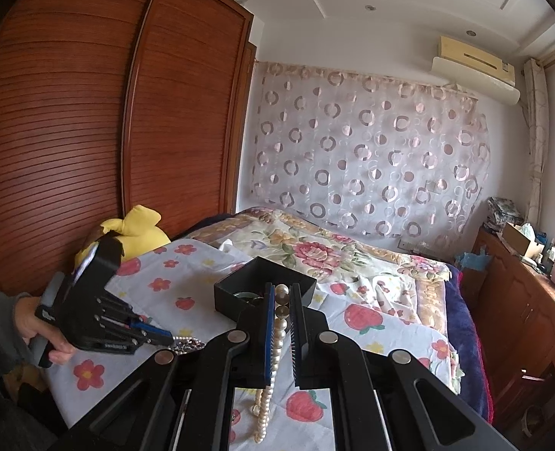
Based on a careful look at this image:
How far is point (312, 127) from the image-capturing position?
2.054m

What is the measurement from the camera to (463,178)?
152.8cm

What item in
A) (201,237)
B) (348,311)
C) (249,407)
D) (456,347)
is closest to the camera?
(249,407)

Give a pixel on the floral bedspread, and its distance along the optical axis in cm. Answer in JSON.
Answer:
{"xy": [378, 326], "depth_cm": 37.5}

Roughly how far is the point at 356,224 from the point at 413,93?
1.349 meters

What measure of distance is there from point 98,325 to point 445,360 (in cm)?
51.6

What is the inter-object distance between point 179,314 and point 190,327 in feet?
0.113

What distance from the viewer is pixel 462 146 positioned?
1467 millimetres

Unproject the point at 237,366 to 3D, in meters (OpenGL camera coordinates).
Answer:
(-0.014, -0.048, -0.068)

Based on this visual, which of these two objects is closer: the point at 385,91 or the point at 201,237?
the point at 201,237

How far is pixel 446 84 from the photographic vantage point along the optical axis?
1.388 m

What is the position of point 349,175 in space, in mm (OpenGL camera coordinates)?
(653, 454, -2032)

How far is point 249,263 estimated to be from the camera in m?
0.438

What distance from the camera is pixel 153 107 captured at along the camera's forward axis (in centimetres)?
83.0

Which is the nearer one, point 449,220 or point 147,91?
point 147,91

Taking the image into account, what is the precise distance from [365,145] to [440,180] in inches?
29.32

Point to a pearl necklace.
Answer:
(279, 320)

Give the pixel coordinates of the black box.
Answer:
[262,280]

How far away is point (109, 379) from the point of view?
0.198m

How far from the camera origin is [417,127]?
5.362ft
